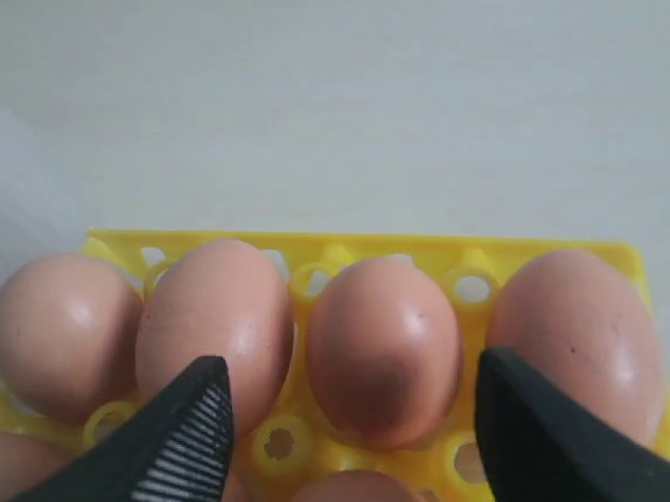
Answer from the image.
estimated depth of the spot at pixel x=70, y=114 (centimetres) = 31.6
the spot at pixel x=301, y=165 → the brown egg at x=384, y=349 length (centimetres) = 15.3
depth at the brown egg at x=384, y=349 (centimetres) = 13.4
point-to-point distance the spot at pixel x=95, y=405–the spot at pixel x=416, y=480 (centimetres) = 9.0
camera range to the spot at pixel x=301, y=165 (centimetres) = 27.1
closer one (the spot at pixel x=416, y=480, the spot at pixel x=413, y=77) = spot at pixel x=416, y=480
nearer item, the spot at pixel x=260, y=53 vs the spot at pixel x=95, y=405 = spot at pixel x=95, y=405
